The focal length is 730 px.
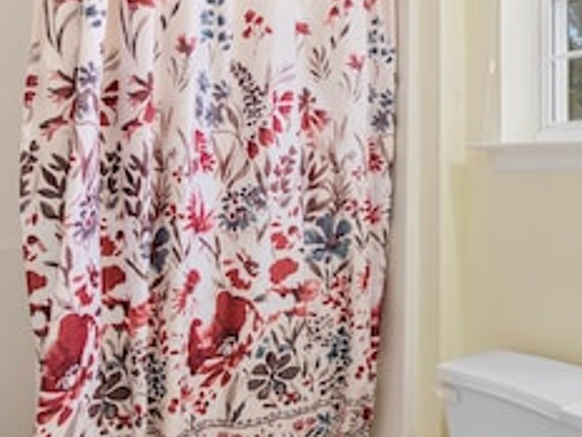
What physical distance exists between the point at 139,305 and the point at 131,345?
3.9 inches

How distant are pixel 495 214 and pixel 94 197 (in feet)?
3.30

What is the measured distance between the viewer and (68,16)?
1.72 m

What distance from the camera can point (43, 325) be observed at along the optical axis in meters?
1.76

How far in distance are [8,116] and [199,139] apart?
2.47 feet

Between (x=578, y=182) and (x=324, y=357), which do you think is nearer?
(x=578, y=182)

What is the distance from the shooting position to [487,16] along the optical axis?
75.6 inches

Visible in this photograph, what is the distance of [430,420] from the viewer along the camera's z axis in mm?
2098

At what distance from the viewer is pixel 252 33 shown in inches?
75.6

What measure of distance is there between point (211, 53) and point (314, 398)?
97 centimetres

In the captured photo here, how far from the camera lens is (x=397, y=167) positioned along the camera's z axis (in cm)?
211

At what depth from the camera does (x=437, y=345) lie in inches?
80.8

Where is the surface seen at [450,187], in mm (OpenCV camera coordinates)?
(454, -89, 2009)

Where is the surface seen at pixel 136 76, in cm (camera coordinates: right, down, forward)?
(-34, -33, 176)

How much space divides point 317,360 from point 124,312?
1.77 ft

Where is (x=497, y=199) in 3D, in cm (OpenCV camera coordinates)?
(57, -5, 192)

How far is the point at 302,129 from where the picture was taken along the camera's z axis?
6.50 ft

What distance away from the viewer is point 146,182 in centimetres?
178

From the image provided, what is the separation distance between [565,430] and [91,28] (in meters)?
1.33

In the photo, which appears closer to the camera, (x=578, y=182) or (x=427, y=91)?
(x=578, y=182)

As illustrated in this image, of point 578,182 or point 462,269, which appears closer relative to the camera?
point 578,182
